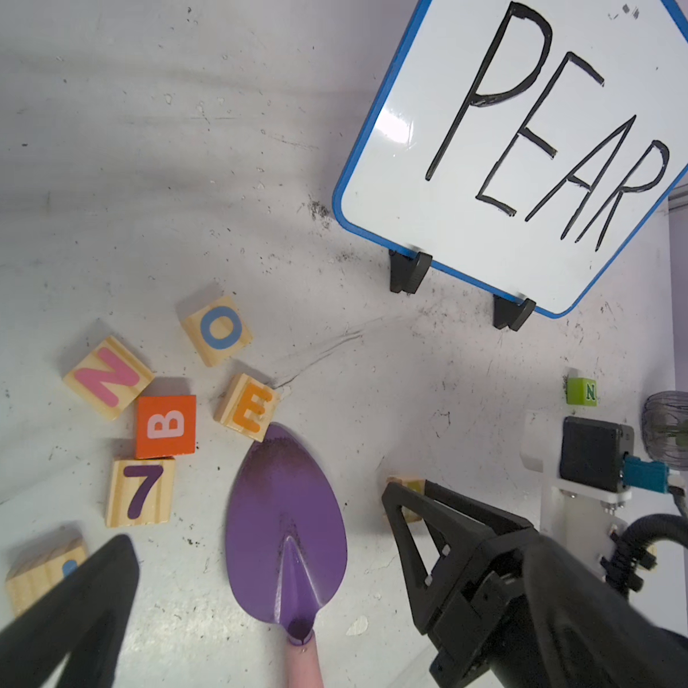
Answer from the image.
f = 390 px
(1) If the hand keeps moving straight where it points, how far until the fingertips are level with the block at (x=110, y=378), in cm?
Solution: 10.2 cm
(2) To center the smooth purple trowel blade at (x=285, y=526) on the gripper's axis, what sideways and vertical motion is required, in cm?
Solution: 3.0 cm to the left and 10.5 cm down
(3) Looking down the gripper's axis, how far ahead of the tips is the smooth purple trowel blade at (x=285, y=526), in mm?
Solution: 93 mm
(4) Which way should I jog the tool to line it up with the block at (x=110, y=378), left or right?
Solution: left
